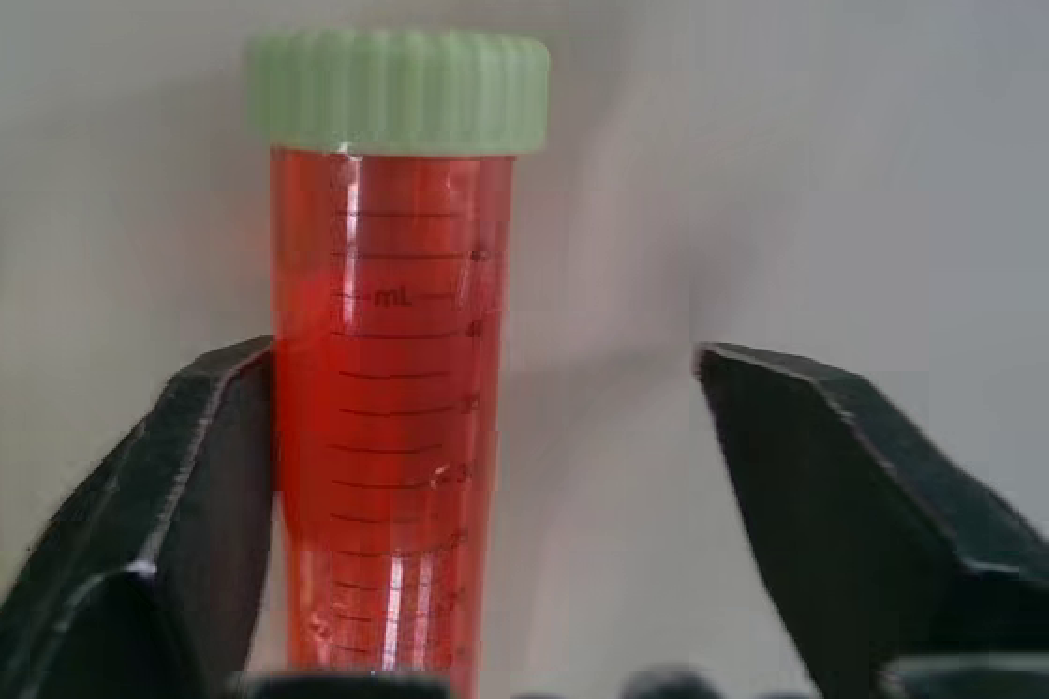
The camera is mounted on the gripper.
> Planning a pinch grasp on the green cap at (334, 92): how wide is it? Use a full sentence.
The real-world width of the green cap at (334, 92) is close to 1.3 cm.
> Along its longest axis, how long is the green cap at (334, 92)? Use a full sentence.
The longest visible dimension of the green cap at (334, 92) is 3.4 cm.
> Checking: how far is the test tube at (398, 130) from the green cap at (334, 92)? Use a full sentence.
The distance separating the test tube at (398, 130) and the green cap at (334, 92) is roughly 0.8 cm.
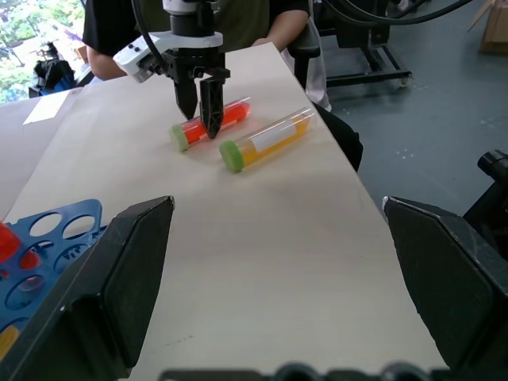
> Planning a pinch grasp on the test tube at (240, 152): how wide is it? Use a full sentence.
The real-world width of the test tube at (240, 152) is close to 3.0 cm.
